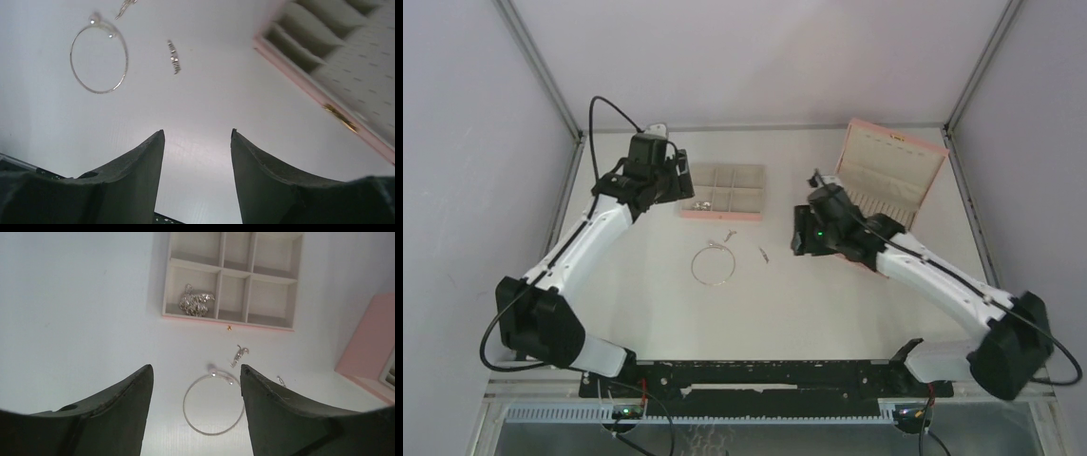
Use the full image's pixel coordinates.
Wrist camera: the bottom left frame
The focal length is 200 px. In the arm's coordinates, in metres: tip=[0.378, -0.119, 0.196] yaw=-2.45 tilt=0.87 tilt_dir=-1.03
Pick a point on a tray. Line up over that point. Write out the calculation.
Tray: pixel (228, 322)
Spot straight below the gripper: (178, 352)
Offset right in the image ~ 0.077 m
Offset up in the image ~ 0.048 m
Image right, in the arm's axes = (cos(yaw), sin(yaw)) = (cos(-2.45), sin(-2.45)) = (-0.770, -0.638)
Image up, in the arm's axes = (-sin(yaw), cos(yaw)) = (0.638, -0.770)
Move = offset right * image right + offset up * image up = 0.077 * (-0.770, -0.638) + 0.048 * (0.638, -0.770) = (-0.029, -0.086) m
New position = tip + move = (0.378, -0.119) + (-0.029, -0.086) = (0.349, -0.205) m
Length of the move = sqrt((-0.029)**2 + (-0.086)**2) = 0.091 m
Lined up before the move (within 0.02 m)? 0.091 >= 0.02, so no
